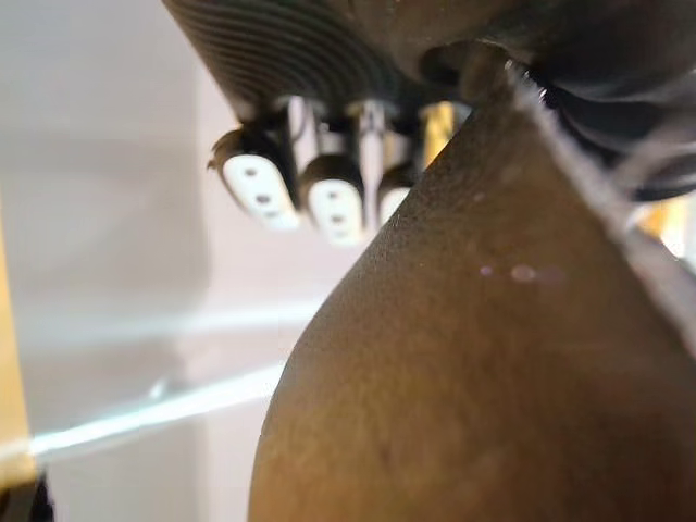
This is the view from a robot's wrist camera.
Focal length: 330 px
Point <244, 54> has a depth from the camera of 7.9 centimetres.
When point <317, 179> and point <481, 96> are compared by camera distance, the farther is point <317, 179>.
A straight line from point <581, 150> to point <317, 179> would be 6.9 centimetres long.
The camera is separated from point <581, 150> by 7.1 centimetres.
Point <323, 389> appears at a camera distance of 6.5 centimetres.
